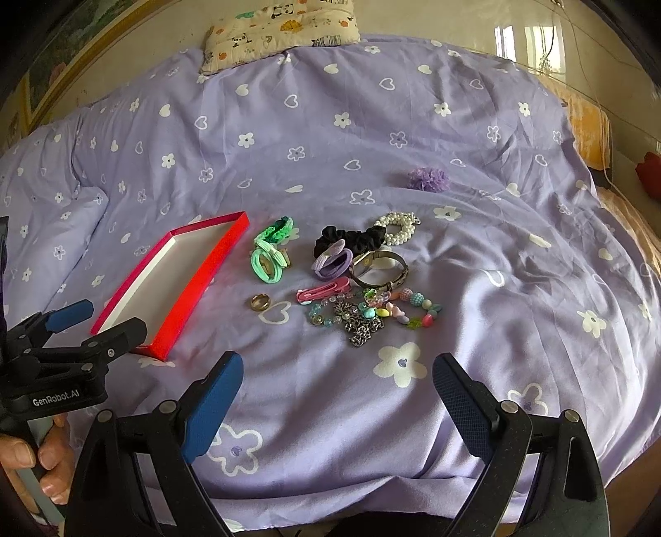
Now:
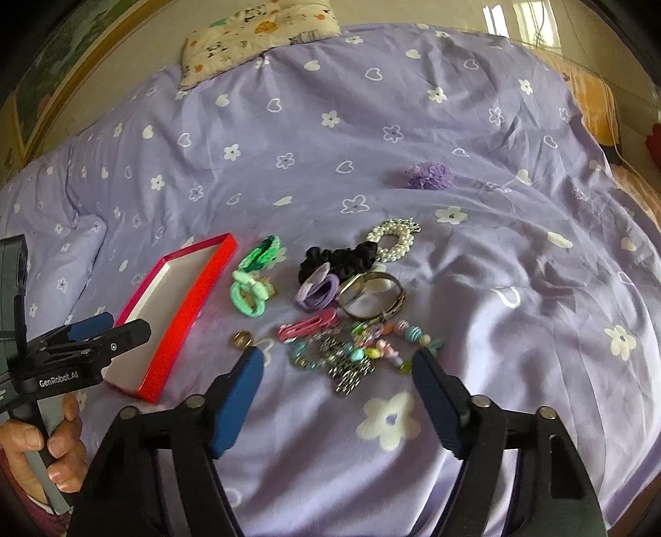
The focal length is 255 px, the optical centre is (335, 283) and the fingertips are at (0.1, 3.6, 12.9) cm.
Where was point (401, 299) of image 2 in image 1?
[405, 274]
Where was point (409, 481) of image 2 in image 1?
[422, 413]
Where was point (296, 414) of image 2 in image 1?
[315, 361]
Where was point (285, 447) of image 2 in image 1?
[306, 389]
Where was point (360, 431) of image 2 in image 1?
[377, 371]
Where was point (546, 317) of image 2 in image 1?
[526, 294]
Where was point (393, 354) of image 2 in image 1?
[400, 313]
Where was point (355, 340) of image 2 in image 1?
[368, 302]
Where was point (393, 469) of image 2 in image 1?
[407, 404]
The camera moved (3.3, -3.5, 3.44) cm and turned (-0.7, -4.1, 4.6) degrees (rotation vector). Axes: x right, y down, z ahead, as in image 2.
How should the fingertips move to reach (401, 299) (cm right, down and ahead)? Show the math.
Match in image 1: (405, 274)
Lens distortion: small
Without the rotation = (405, 274) rotated by (0.7, 4.1, -4.6) degrees = (424, 264)
Disparity in y = 264 − 299 = -35 px
Pixels from centre = 264 − 283 = -19 px
Depth = (focal length × move down − pixels from centre × move ahead) / disparity = (255 × (-3.5) − (-19) × 3.44) / (-35) = (-892.5 − (-65.36)) / (-35) = -827.14 / (-35) = 23.6 cm
Right of the camera ≈ 6.3 cm
Down from the camera ≈ 1.6 cm
Offset = (right, down, depth) − fingertips = (6.3, 1.6, 23.6) − (0.1, 3.6, 12.9) = (6.2, -2.0, 10.7) cm
If I closed now, would that point be between the fingertips? no
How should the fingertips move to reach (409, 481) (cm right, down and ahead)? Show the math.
Match in image 1: (422, 413)
Lens distortion: too large to triangulate
Estimated depth ≈ 11.3 cm
Right of the camera ≈ 4.4 cm
Down from the camera ≈ 11.8 cm
Offset = (right, down, depth) − fingertips = (4.4, 11.8, 11.3) − (0.1, 3.6, 12.9) = (4.3, 8.2, -1.6) cm
If I closed now, would that point be between the fingertips? no
